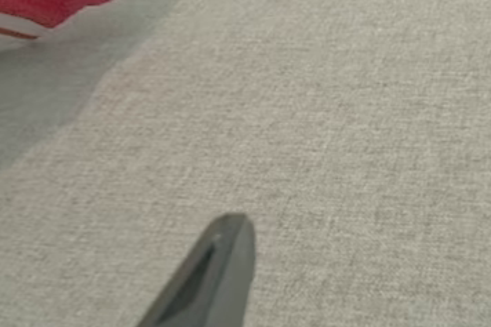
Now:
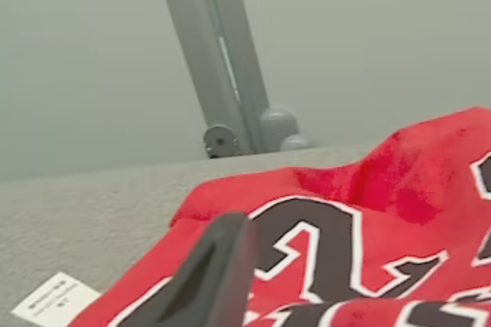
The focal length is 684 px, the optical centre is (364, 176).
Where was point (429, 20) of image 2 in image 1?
out of view
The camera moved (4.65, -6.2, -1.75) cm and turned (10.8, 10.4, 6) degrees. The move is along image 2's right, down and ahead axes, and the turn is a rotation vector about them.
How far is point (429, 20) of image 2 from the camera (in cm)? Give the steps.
Match in image 1: out of view, so can't triangulate
Estimated depth ~ 67.2 cm
